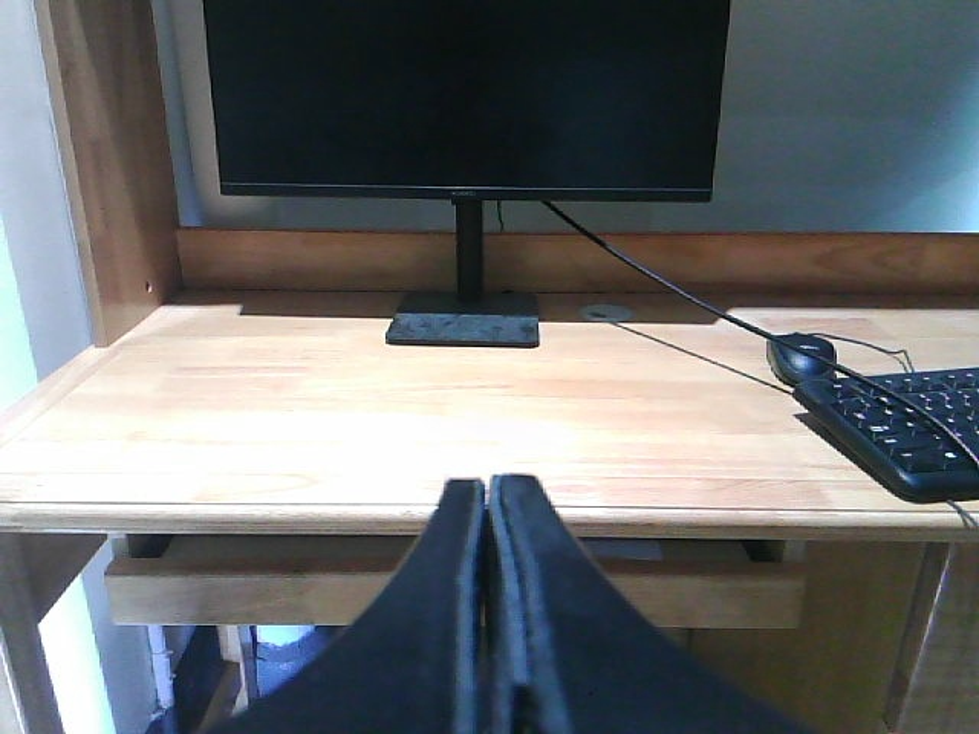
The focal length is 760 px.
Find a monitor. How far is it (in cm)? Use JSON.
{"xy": [465, 92], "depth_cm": 82.9}
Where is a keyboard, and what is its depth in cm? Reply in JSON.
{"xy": [903, 430], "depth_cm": 61.7}
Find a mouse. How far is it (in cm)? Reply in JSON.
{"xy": [803, 357], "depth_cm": 76.3}
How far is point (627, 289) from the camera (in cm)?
104.7
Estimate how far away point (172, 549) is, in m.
0.592
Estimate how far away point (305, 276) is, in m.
1.040
